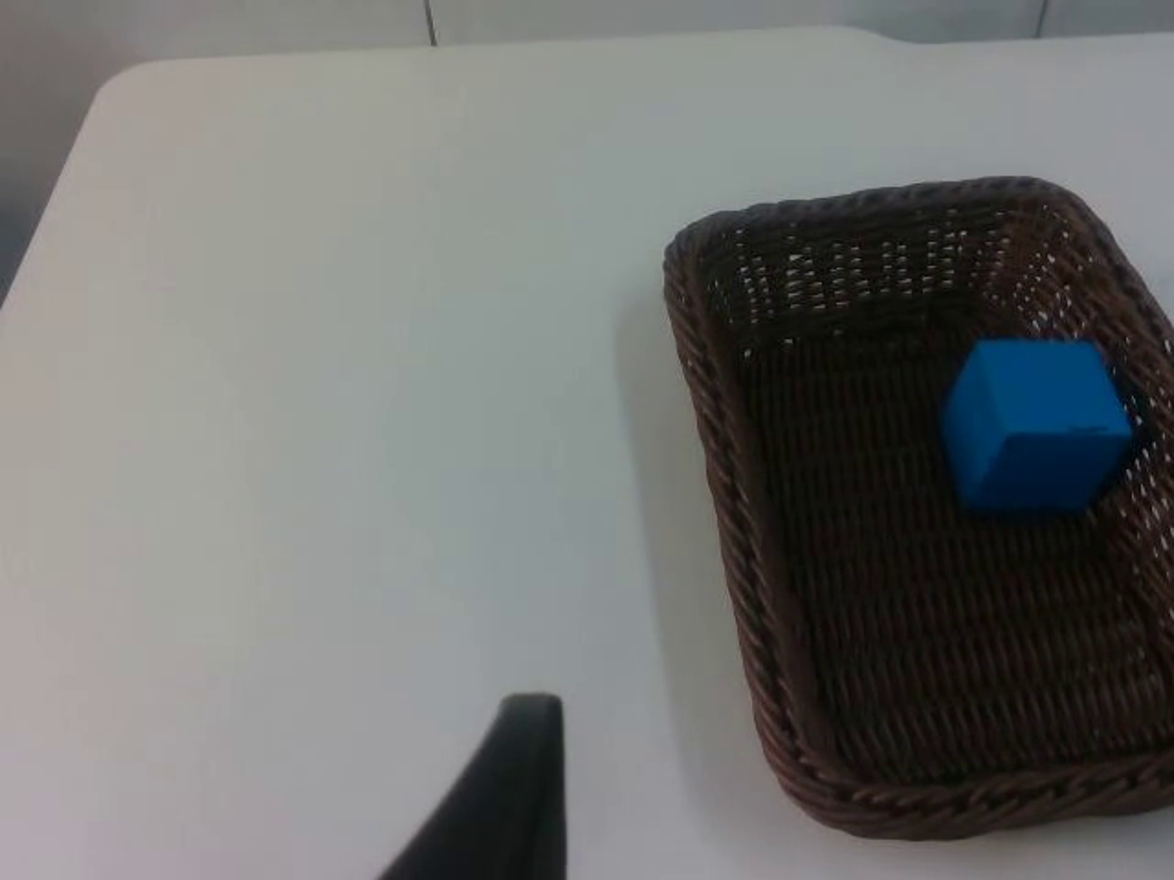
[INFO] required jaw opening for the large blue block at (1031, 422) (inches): 3.0
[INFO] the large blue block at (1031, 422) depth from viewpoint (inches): 16.9
